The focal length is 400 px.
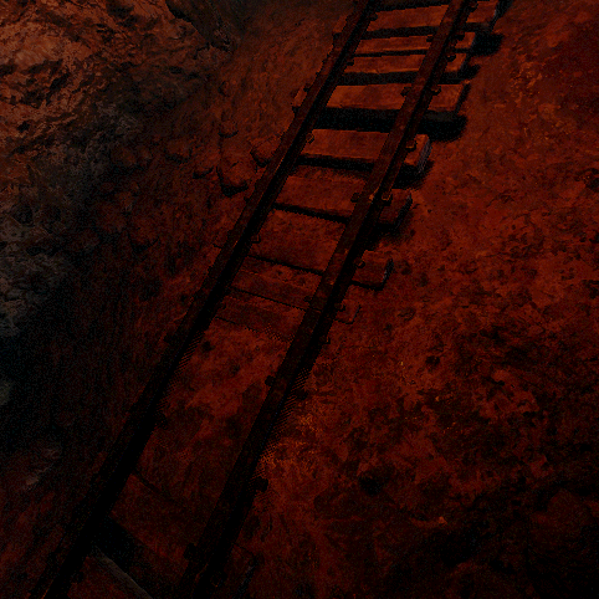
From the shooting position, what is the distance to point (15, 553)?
242 centimetres

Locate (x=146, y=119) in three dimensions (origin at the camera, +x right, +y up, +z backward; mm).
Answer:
(-1552, 1811, -4035)

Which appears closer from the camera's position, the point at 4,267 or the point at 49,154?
the point at 4,267

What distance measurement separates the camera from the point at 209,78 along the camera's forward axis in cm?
388

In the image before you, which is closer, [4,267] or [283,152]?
[283,152]

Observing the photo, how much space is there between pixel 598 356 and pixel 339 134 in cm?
192

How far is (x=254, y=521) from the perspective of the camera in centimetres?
179

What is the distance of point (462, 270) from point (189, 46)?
331 cm

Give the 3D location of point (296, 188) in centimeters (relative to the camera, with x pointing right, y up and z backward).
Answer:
(-2, 72, -258)

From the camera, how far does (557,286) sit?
1921mm

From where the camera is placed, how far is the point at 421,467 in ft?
5.46

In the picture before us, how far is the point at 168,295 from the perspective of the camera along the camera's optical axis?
104 inches

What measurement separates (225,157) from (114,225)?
119 centimetres

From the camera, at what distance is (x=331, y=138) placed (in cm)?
266

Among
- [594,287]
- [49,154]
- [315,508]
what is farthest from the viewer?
[49,154]

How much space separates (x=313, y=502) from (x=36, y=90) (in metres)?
3.79

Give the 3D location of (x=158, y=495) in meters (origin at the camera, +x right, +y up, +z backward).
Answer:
(-0.72, -1.00, -2.00)

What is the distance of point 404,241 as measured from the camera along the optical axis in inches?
90.4

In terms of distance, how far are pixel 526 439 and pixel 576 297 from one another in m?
0.71

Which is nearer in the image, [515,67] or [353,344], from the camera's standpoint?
[353,344]

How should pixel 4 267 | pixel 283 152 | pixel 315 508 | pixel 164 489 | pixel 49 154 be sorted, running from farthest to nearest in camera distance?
pixel 49 154, pixel 4 267, pixel 283 152, pixel 164 489, pixel 315 508

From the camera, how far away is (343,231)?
2.19 m

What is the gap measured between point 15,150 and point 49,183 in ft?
1.06
